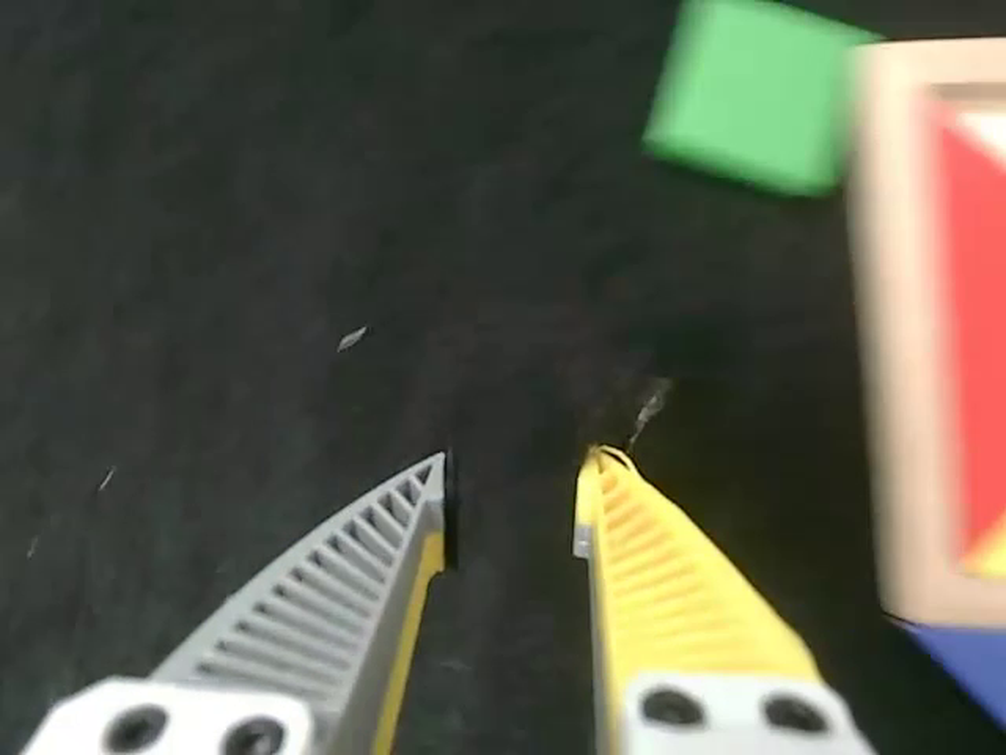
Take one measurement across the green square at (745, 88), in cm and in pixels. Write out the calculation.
Real size ~ 4.0 cm
Edges: (664, 65), (845, 117)
Apparent size = sqrt((845 - 664)**2 + (117 - 65)**2) = 188 px
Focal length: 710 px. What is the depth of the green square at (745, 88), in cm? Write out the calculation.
Distance = focal length * real size / apparent size = 710 * 4.0 / 188 = 15.1 cm
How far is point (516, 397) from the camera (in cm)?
15.9
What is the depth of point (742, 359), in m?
0.156
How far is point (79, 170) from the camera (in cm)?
17.1
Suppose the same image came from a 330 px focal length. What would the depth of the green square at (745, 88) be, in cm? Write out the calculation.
Distance = focal length * real size / apparent size = 330 * 4.0 / 188 = 7.0 cm
